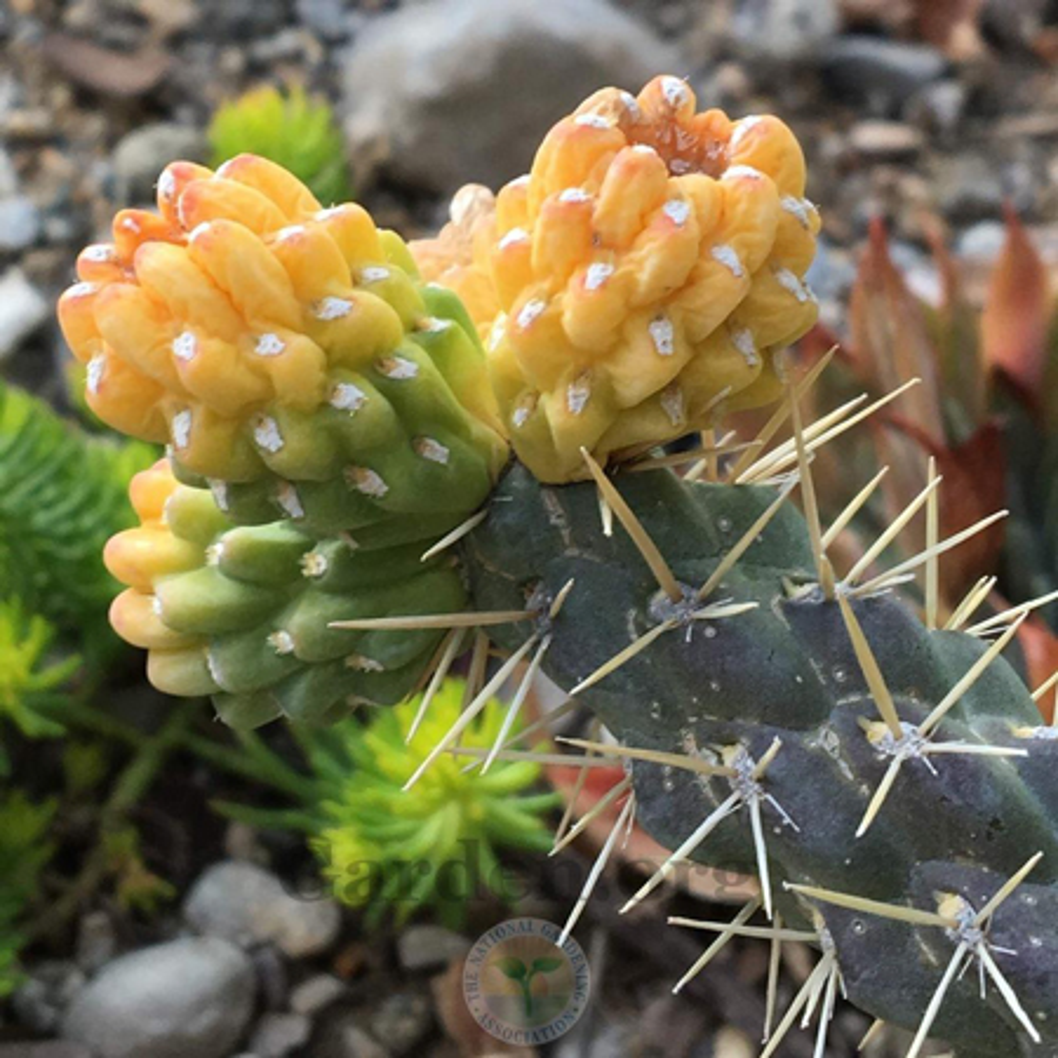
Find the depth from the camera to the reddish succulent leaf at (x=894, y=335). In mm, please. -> Looks like 249 mm.
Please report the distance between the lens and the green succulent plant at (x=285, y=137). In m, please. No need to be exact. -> It's about 0.29 m away.
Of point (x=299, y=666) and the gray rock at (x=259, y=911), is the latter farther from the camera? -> yes
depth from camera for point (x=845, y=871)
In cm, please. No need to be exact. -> Depth: 15 cm.
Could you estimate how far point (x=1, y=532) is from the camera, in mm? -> Roughly 228 mm.
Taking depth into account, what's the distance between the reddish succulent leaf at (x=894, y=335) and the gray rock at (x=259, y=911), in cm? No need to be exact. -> Somewhere around 10 cm.
